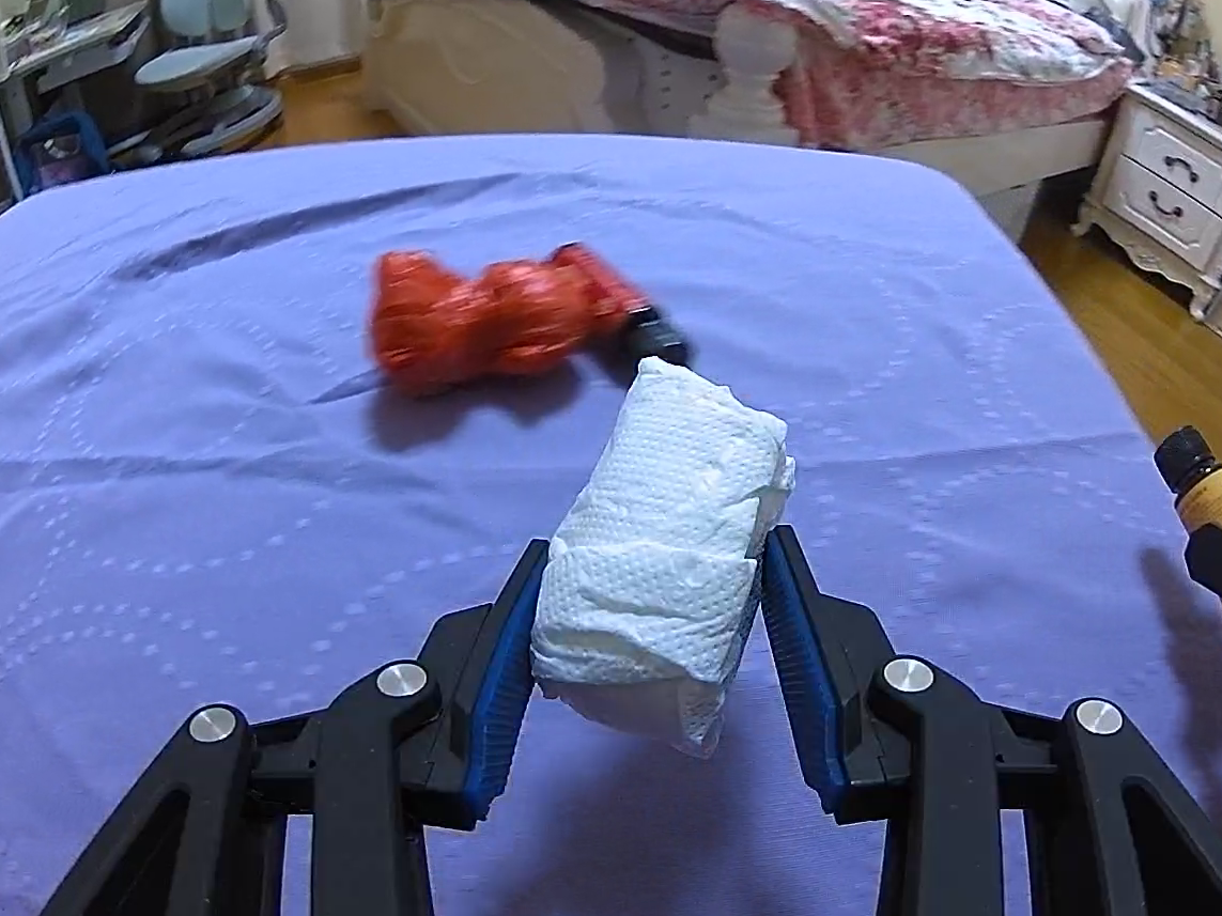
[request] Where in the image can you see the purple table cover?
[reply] [117, 509]
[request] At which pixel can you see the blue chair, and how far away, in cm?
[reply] [213, 28], 167 centimeters
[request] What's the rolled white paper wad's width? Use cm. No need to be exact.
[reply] 3
